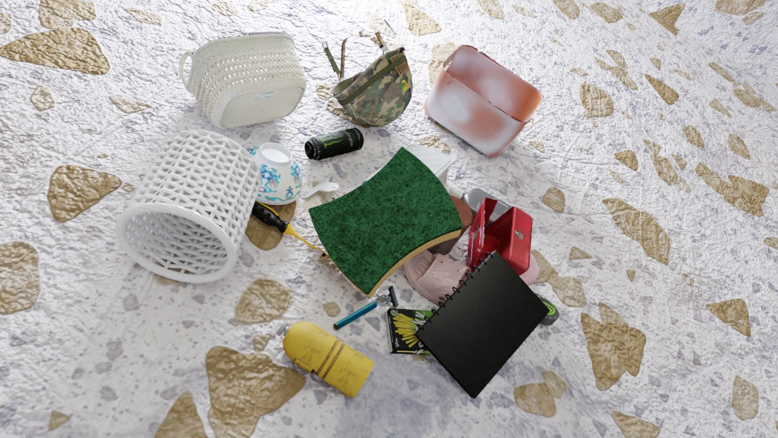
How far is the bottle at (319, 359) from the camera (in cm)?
92.9
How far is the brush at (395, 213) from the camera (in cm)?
106.7
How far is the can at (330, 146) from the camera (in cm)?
125.2
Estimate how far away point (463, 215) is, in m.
1.147
